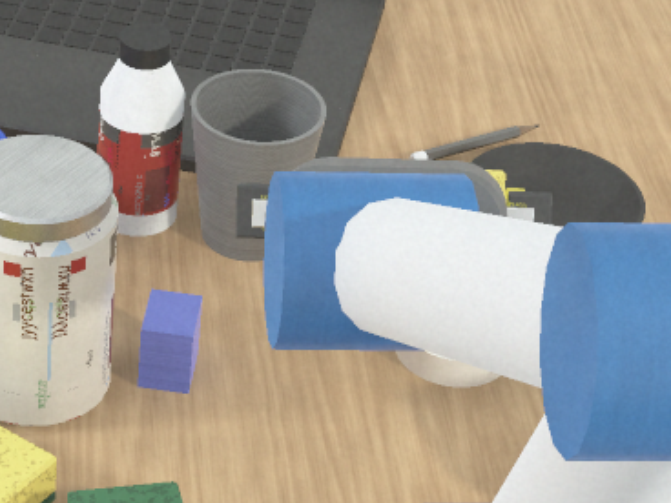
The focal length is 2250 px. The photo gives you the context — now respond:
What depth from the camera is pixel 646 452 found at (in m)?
0.626

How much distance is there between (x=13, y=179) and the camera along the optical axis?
3.720 ft

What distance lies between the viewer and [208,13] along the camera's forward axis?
1.519 metres

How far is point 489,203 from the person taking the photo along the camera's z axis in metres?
0.971

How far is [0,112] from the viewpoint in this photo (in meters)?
1.404

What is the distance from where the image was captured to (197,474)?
117.7 cm
